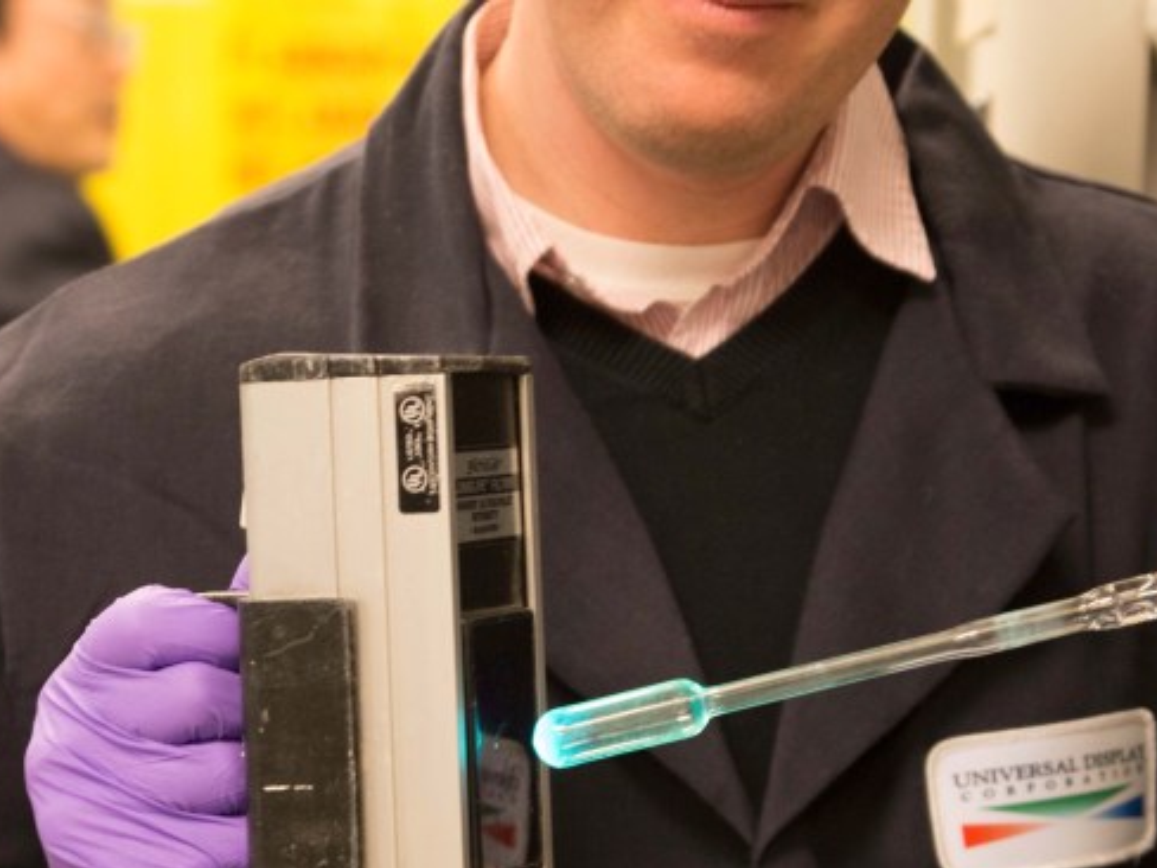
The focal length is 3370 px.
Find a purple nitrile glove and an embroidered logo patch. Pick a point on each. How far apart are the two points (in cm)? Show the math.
Purple nitrile glove: at (150, 821), depth ~ 104.1 cm
Embroidered logo patch: at (1044, 798), depth ~ 116.7 cm
Offset in the image plane ~ 29.1 cm
Depth offset = 116.7 - 104.1 = 12.6 cm
Straight-line distance = sqrt(offset in the image plane**2 + depth offset**2) = sqrt(29.1**2 + 12.6**2) = 31.7 cm
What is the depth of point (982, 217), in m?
1.221
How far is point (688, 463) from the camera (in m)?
1.164
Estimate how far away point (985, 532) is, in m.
1.167
